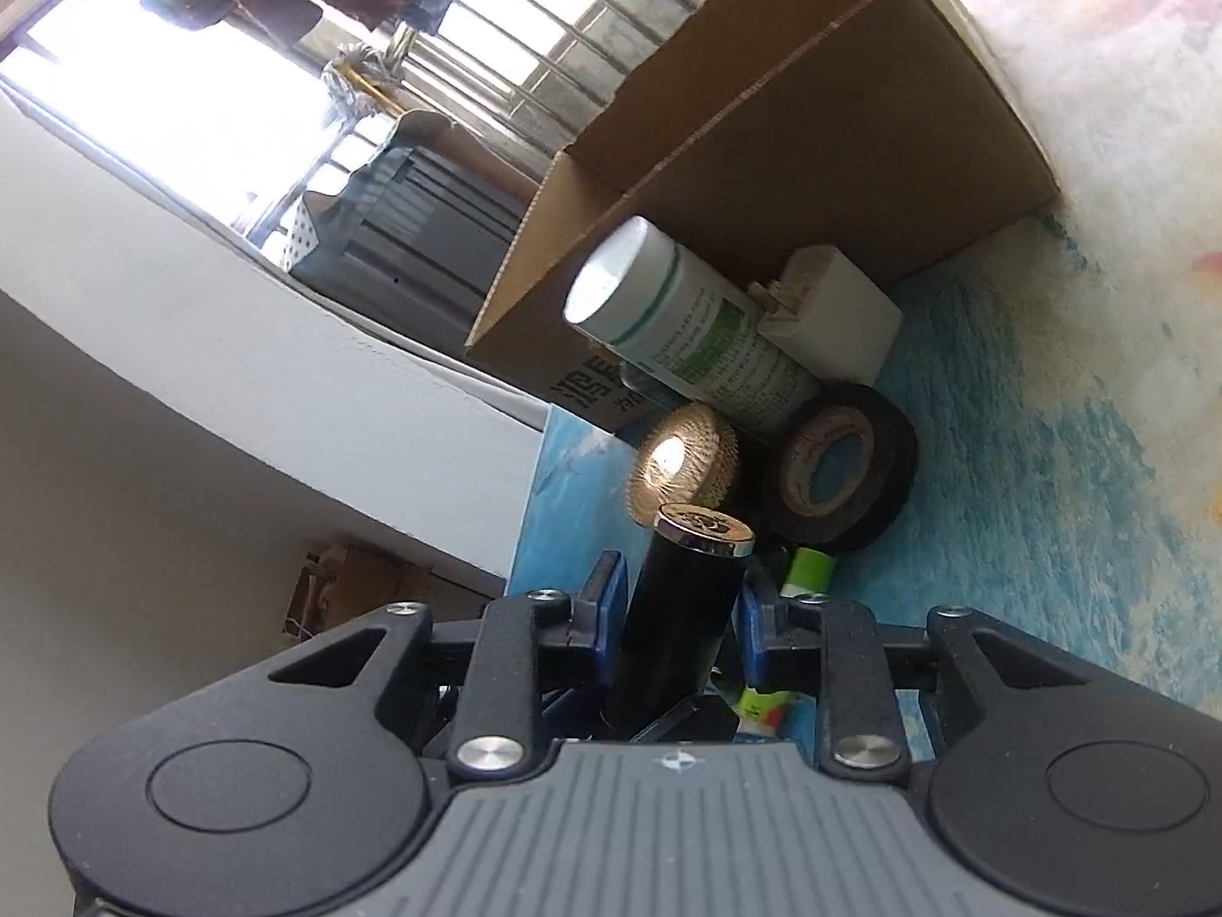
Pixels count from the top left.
To look directly at the tape roll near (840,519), should a person facing the camera head-on turn right or left?
Answer:
left
Starting from the middle of the photo, should the arm slide left or right to touch the white charger?
Answer:
right
